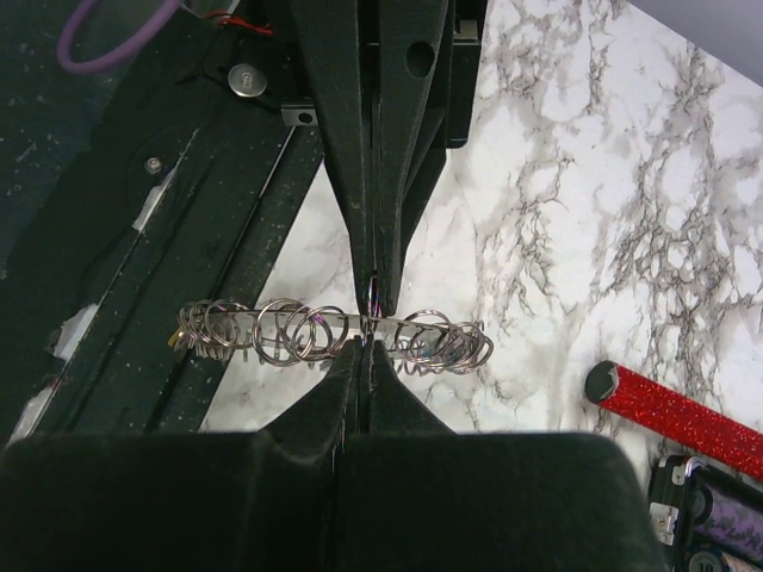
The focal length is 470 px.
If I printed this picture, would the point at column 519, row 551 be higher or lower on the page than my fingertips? The point at column 519, row 551 is lower in the picture.
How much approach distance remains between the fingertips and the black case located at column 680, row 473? The forward distance from the fingertips along the tool axis to the black case located at column 680, row 473 is 1.7 inches.
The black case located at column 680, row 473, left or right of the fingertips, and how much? The TCP must translate sideways to align with the black case located at column 680, row 473, by 9.7 inches to the right.
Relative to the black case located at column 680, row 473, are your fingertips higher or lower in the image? The fingertips are higher in the image.
